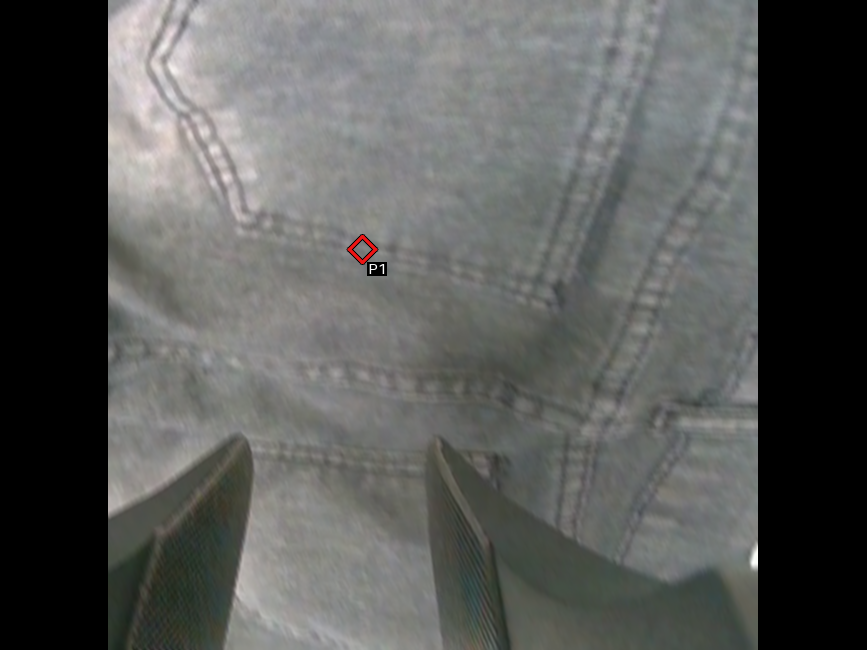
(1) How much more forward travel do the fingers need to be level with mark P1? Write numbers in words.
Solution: ten centimetres
